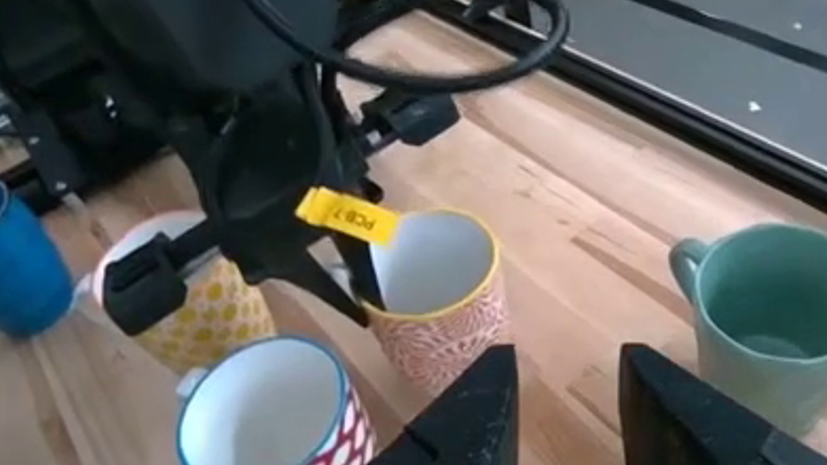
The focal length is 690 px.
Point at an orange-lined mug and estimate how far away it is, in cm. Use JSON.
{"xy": [438, 320], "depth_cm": 35.4}
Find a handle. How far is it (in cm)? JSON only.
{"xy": [692, 250], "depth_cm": 39.1}
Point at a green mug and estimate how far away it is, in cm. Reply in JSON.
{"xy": [777, 284], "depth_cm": 39.2}
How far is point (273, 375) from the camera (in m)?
0.363
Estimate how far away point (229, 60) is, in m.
0.228
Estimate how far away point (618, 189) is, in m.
0.548
